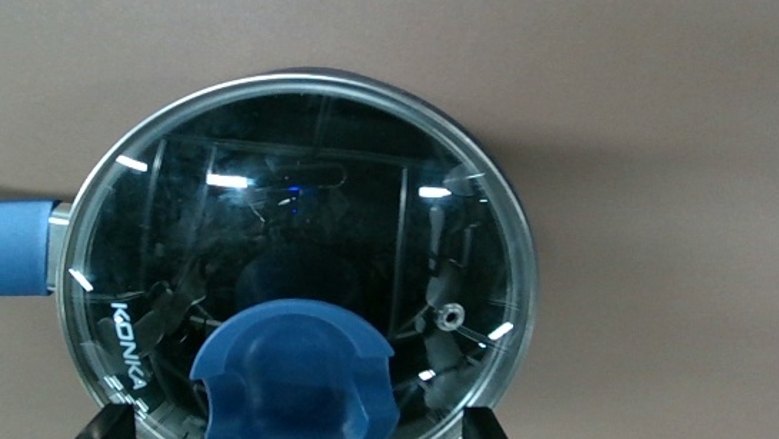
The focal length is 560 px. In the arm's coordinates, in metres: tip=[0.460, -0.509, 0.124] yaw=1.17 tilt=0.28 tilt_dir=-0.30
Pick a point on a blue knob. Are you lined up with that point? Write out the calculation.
Blue knob: at (293, 389)
Where the gripper would land: (301, 417)
Gap right in the picture ≈ -0.002 m
Gap up in the picture ≈ 0.009 m
Picture right, in the arm's axes = (cos(yaw), sin(yaw)) = (cos(1.17), sin(1.17)) = (0.390, 0.921)
Picture up, in the arm's axes = (-sin(yaw), cos(yaw)) = (-0.921, 0.390)
Move = gap right · picture right + gap up · picture up = -0.002 · (0.390, 0.921) + 0.009 · (-0.921, 0.390) = (-0.009, 0.002) m
Target = tip + move = (0.460, -0.509) + (-0.009, 0.002) = (0.451, -0.507) m
Length of the move = √((-0.009)² + 0.002²) = 0.009 m
Lined up (within 0.02 m)? 0.009 < 0.02, so yes
